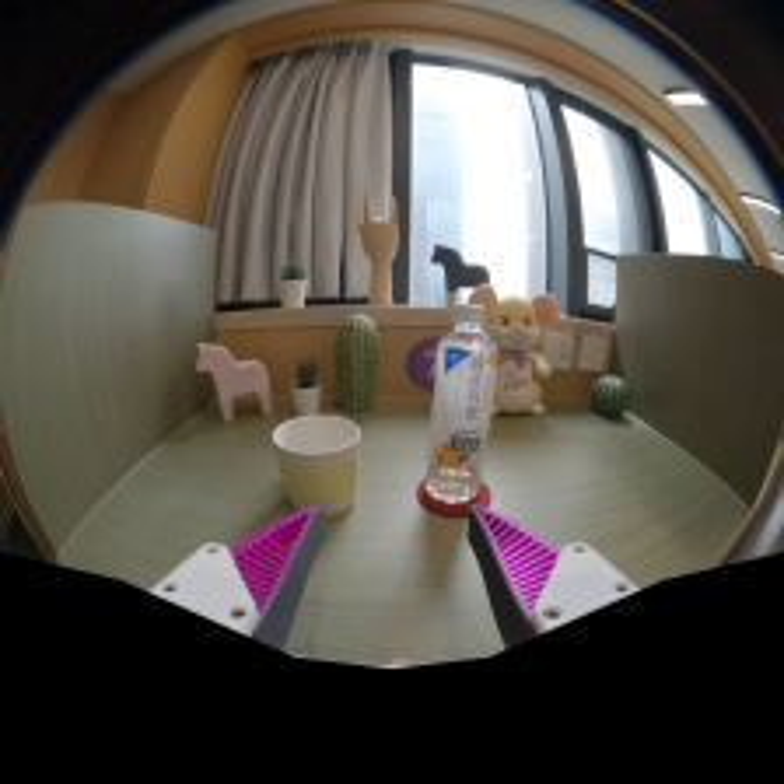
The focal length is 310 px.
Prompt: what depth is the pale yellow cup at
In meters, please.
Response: 0.274

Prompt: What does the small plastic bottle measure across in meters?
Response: 0.052

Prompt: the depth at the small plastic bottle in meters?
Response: 0.276

